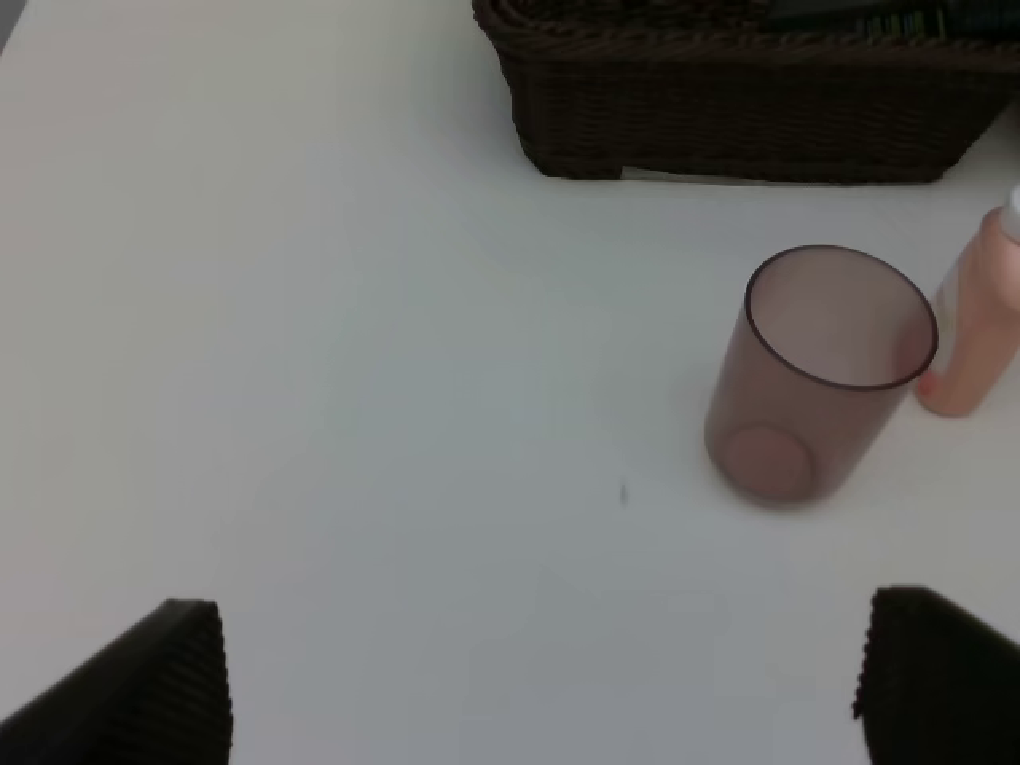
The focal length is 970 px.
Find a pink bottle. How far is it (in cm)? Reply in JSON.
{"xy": [976, 303], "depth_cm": 42.6}
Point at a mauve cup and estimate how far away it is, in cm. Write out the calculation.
Location: (834, 333)
Edges: (726, 477), (882, 261)
Apparent size = √((882 − 726)² + (477 − 261)²) = 266 px
Physical size ≈ 11.3 cm
Depth = focal length × physical size / apparent size = 970 × 11.3 / 266 = 41.2 cm
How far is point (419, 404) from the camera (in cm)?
46.3
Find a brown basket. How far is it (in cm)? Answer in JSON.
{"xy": [671, 86], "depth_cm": 48.8}
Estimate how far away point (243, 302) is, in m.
0.50
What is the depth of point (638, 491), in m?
0.44
